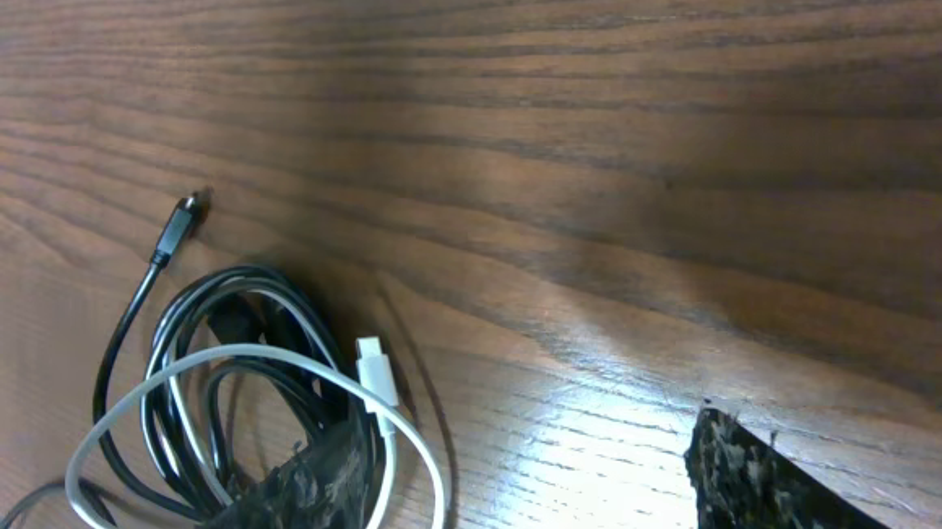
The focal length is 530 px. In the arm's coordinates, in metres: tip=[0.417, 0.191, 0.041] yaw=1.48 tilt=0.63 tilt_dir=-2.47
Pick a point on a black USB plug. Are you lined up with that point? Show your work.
Black USB plug: at (189, 210)
Where the gripper would land, going straight down: (598, 415)
Gap right in the image ≈ -0.167 m
Gap up in the image ≈ 0.063 m
Image right, in the arm's axes = (cos(yaw), sin(yaw)) = (cos(1.48), sin(1.48)) = (0.091, 0.996)
Image up, in the arm's axes = (-sin(yaw), cos(yaw)) = (-0.996, 0.091)
Move = gap right × image right + gap up × image up = -0.167 × (0.091, 0.996) + 0.063 × (-0.996, 0.091) = (-0.078, -0.161) m
Target = tip + move = (0.417, 0.191) + (-0.078, -0.161) = (0.339, 0.030) m
Distance to move = √((-0.078)² + (-0.161)²) = 0.179 m
Lined up (within 0.02 m)? 0.179 ≥ 0.02, so no
